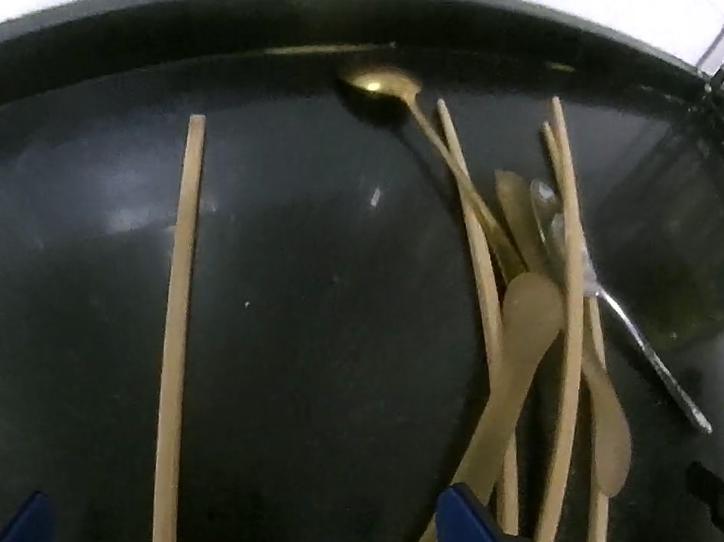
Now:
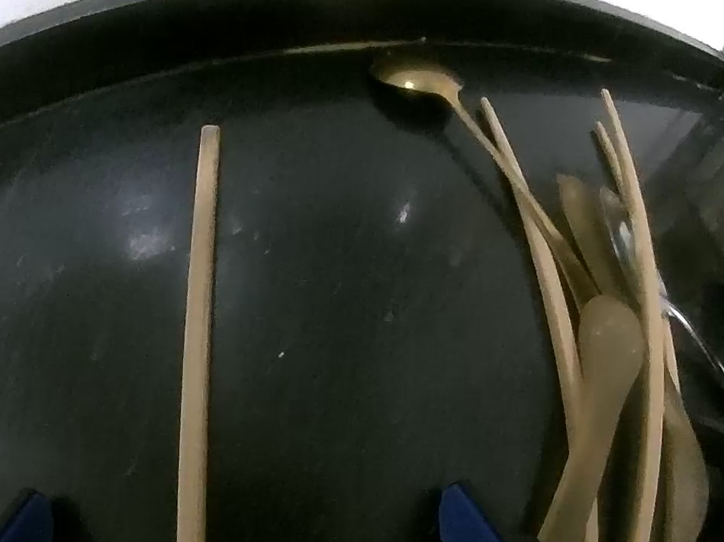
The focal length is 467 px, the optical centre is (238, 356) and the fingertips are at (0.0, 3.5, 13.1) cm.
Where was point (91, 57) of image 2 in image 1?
[95, 49]
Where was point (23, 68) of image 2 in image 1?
[35, 56]
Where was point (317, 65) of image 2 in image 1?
[293, 65]
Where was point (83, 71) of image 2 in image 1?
[88, 61]
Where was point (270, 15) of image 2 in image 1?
[254, 20]
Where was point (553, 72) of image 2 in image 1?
[515, 79]
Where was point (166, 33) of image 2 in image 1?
[163, 33]
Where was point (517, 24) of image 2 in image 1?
[482, 33]
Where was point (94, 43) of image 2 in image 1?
[100, 37]
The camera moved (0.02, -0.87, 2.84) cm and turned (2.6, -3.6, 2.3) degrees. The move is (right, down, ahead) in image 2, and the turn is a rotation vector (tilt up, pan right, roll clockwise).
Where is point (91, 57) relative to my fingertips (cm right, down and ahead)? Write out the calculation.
Match in image 1: (95, 49)
Lens distortion: too large to triangulate
Estimated depth ~ 15.2 cm
Right of the camera ~ -5.9 cm
Down from the camera ~ -12.0 cm
Offset = (right, down, depth) - fingertips = (-5.9, -12.0, 15.2) - (0.0, 3.5, 13.1) = (-5.9, -15.5, 2.1) cm
If I closed now, would that point be between the fingertips? no
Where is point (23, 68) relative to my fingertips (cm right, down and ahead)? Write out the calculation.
Match in image 1: (35, 56)
Lens distortion: too large to triangulate
Estimated depth ~ 14.6 cm
Right of the camera ~ -8.6 cm
Down from the camera ~ -11.5 cm
Offset = (right, down, depth) - fingertips = (-8.6, -11.5, 14.6) - (0.0, 3.5, 13.1) = (-8.6, -15.0, 1.5) cm
If I closed now, would that point be between the fingertips? no
